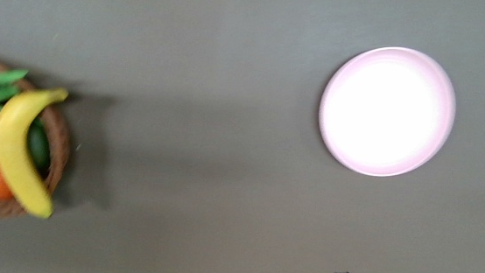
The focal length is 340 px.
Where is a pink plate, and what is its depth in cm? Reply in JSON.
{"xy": [388, 108], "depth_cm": 52.4}
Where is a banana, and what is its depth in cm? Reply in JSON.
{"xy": [14, 120], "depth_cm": 45.6}
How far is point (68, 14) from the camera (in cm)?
52.0
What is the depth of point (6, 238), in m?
0.625
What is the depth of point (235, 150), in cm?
56.2
